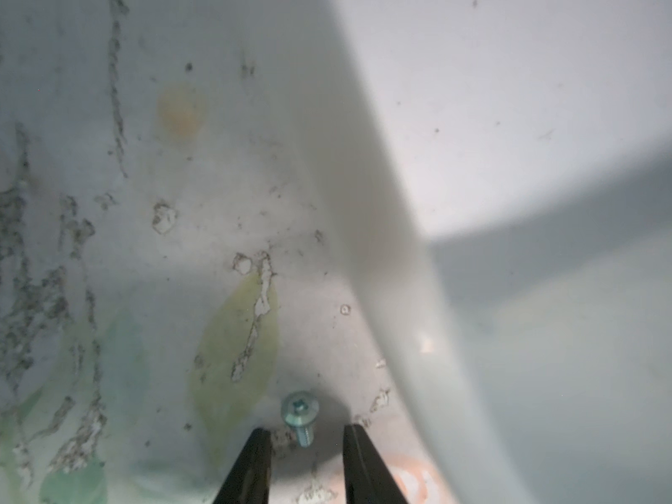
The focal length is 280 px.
the desktop at (175, 305) depth value (millimetres): 82
spatial distance the spot at (285, 255) to the desktop at (175, 305) (millimetres): 37
camera range to the spot at (559, 205) (millimetres): 89
depth to the spot at (285, 255) (millimetres): 84
how much farther the spot at (606, 300) is than the spot at (64, 263) (millimetres): 22
the spot at (63, 479) to the spot at (95, 27) dist (millimetres): 131
the spot at (63, 479) z distance from camera (millimetres): 84
distance from camera to the spot at (95, 27) (millimetres): 68
